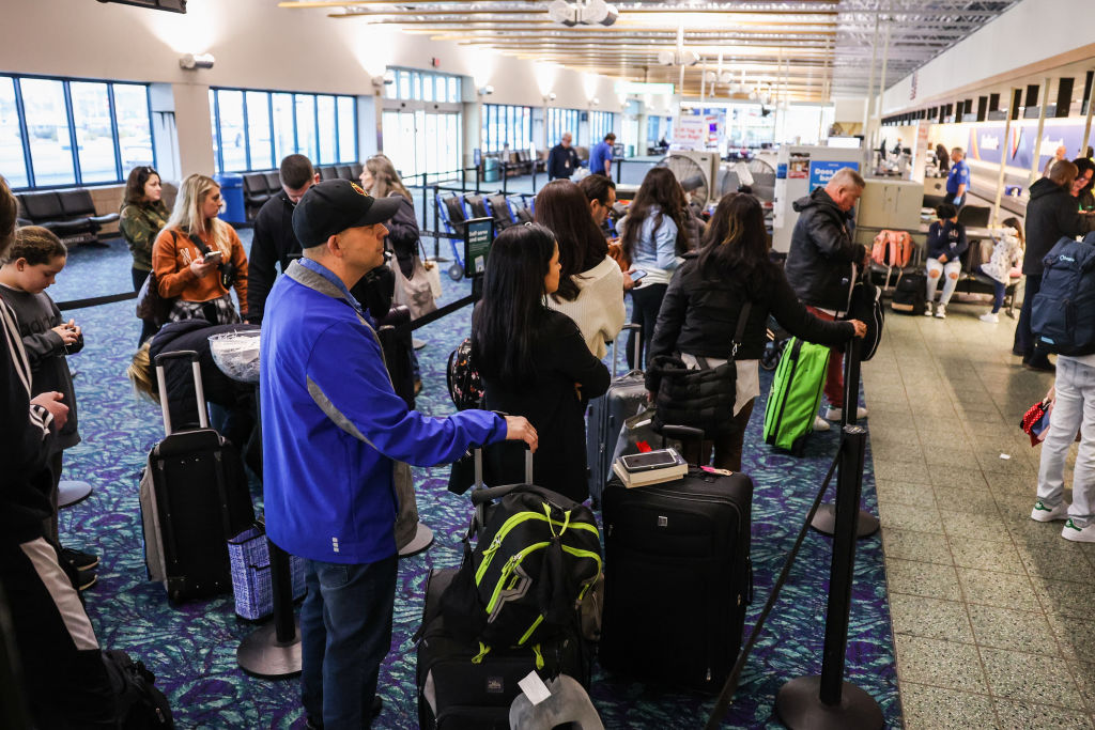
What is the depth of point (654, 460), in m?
2.844
